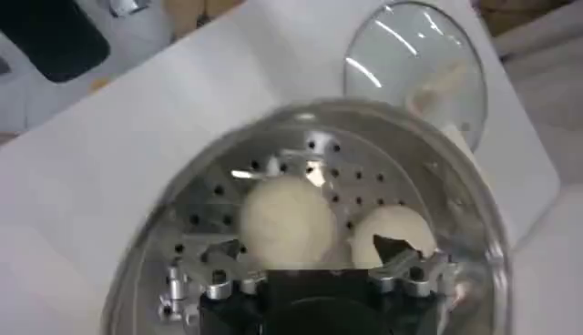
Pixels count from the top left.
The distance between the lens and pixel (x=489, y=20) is 48.6 in.
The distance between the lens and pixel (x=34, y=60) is 29.2 in.
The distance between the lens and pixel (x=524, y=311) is 18.2 in.
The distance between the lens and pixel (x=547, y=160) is 23.4 in.
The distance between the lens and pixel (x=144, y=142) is 14.0 in.
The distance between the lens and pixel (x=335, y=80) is 17.5 in.
